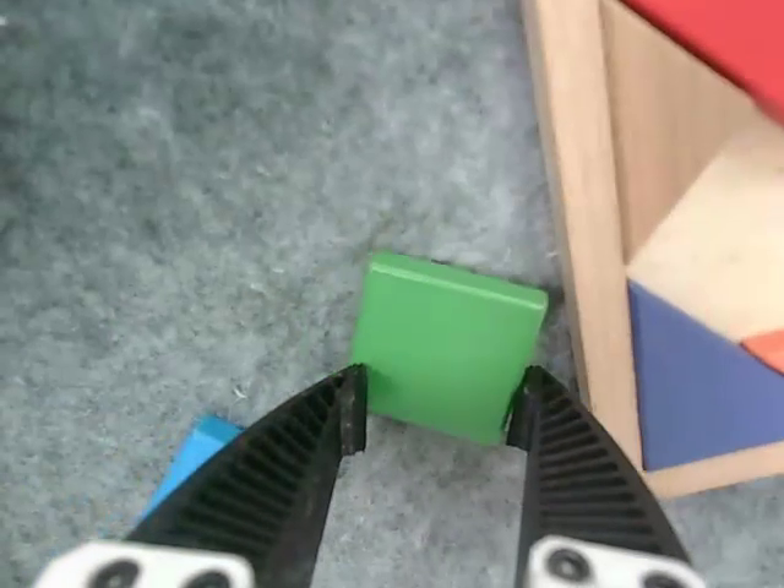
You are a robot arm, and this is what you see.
The green square at 446,337 less wide than 3.1in? Answer: yes
Can you estimate how far the tabletop at 184,184 is from the wooden tray at 566,184? Roughly is fine. Answer: 3in
